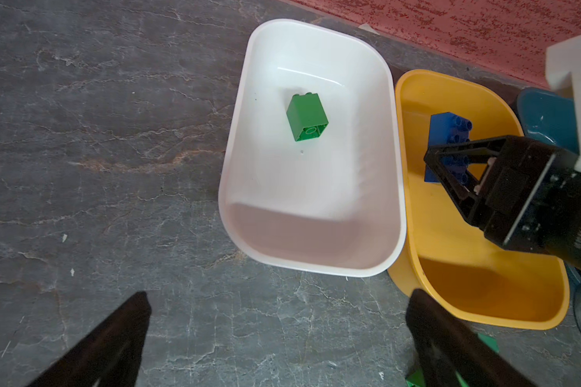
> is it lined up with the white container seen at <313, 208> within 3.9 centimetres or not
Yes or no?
no
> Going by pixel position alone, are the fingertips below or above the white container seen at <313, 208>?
below
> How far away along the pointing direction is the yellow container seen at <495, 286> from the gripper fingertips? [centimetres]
13.1 centimetres
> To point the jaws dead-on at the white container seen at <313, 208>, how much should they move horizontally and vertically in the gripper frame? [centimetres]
right: 4.1 centimetres, then down: 8.7 centimetres
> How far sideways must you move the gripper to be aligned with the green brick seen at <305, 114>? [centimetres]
right: 3.4 centimetres
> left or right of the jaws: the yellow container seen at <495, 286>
right
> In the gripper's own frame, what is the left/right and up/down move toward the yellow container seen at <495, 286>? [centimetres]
right: 23.8 centimetres, then down: 15.9 centimetres
